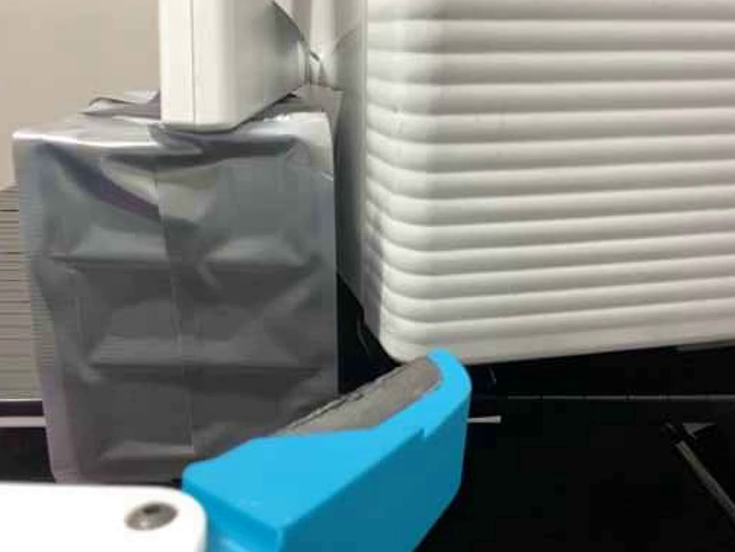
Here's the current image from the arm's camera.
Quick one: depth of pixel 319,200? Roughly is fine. 19 centimetres from the camera.
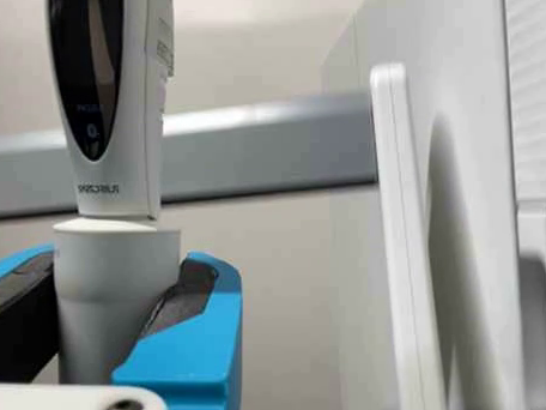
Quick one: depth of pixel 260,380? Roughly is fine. 96 centimetres from the camera.
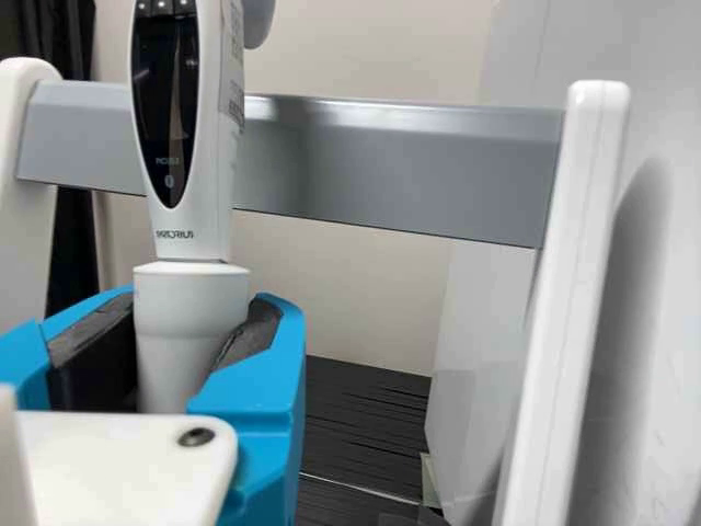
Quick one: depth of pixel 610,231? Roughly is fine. 16 centimetres from the camera.
